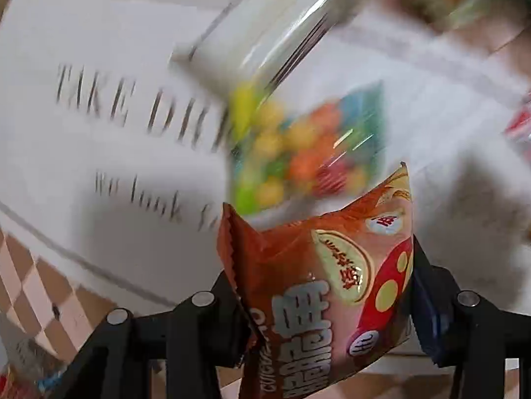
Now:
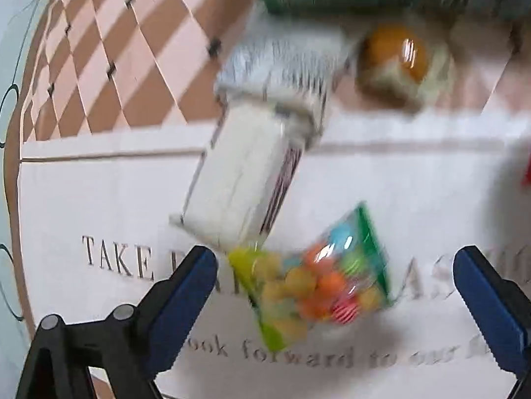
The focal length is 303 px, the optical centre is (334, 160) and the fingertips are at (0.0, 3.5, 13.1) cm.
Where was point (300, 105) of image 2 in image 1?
out of view
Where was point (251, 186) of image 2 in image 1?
[277, 38]
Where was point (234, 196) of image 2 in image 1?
[257, 42]
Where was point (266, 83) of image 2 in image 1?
out of view
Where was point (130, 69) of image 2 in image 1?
out of view
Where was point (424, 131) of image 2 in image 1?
[441, 49]
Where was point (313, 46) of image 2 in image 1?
out of view
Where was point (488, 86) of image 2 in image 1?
[499, 42]
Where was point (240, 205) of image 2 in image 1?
[261, 51]
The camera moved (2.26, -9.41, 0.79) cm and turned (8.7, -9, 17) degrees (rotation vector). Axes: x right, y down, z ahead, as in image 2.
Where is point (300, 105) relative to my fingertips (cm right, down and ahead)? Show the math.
Same point in image 1: out of view, so can't triangulate
Depth ~ 19.7 cm
Right of the camera = (x - centre x) * depth / focal length = (300 - 334) * 19.7 / 303 = -2.2 cm
Down from the camera = (y - centre y) * depth / focal length = (105 - 160) * 19.7 / 303 = -3.6 cm
Offset = (right, down, depth) - fingertips = (-2.2, -3.6, 19.7) - (0.0, 3.5, 13.1) = (-2.2, -7.1, 6.6) cm
Would closing now pinch that exact spot? no
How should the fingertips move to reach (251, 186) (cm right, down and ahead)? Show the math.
Same point in image 1: (277, 38)
Lens distortion: too large to triangulate
Depth ~ 19.0 cm
Right of the camera = (x - centre x) * depth / focal length = (251 - 334) * 19.0 / 303 = -5.2 cm
Down from the camera = (y - centre y) * depth / focal length = (186 - 160) * 19.0 / 303 = 1.6 cm
Offset = (right, down, depth) - fingertips = (-5.2, 1.6, 19.0) - (0.0, 3.5, 13.1) = (-5.2, -1.9, 5.9) cm
Would closing now pinch that exact spot? no
